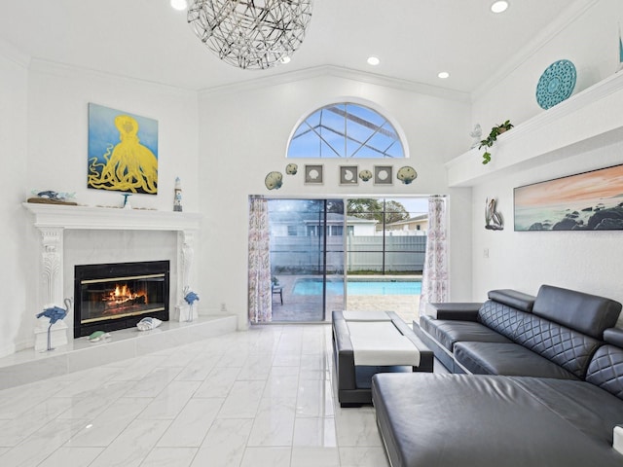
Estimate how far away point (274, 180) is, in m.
4.895
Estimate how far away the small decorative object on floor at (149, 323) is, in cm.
419.3
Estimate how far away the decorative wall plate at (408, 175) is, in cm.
491.4
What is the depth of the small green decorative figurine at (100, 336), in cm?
375.8
